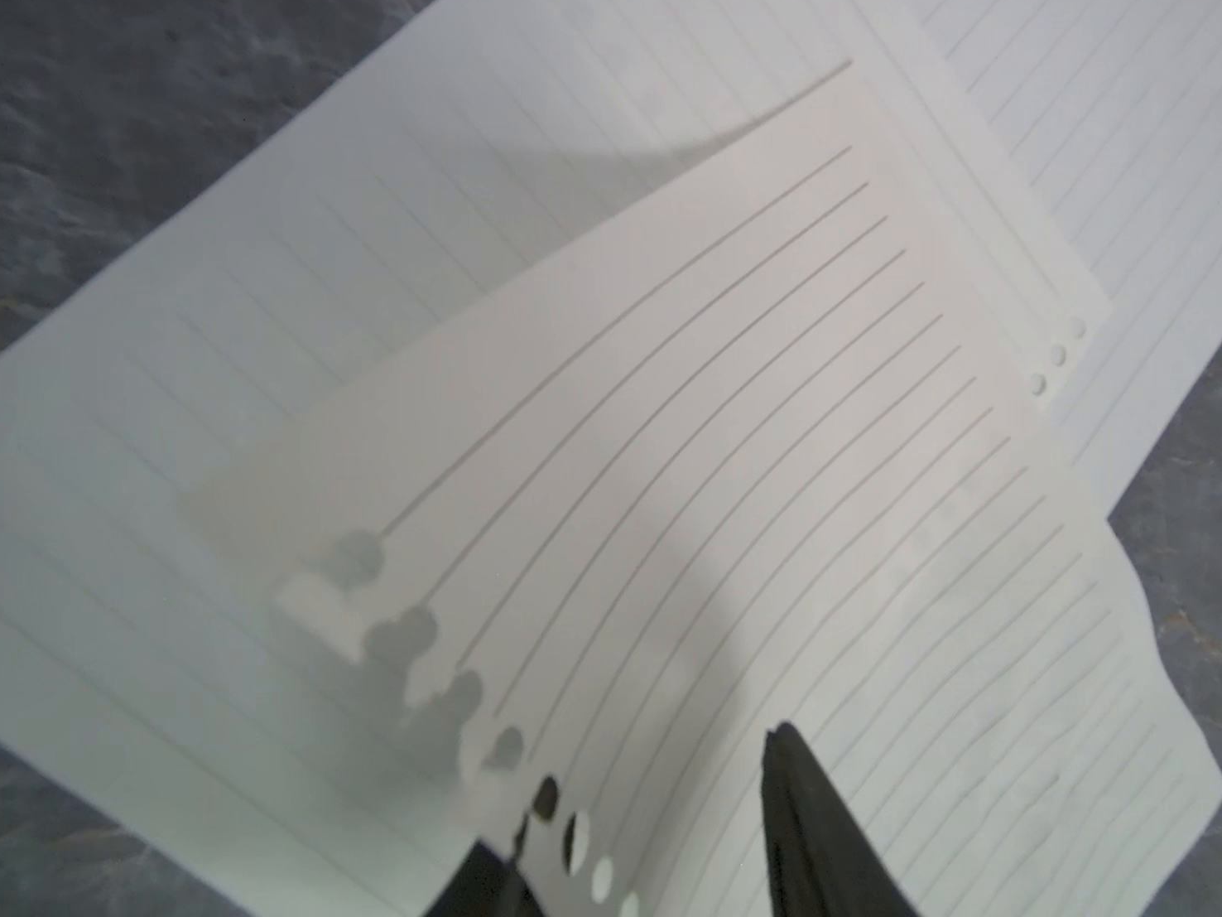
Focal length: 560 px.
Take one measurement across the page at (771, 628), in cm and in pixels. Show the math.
True size ≈ 13.8 cm
Endpoints: (515, 791), (1056, 449)
Size in pixels = sqrt((1056 - 515)^2 + (791 - 449)^2) = 640 px
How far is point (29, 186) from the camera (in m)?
0.082
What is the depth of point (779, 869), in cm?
8.3
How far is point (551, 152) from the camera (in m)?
0.102
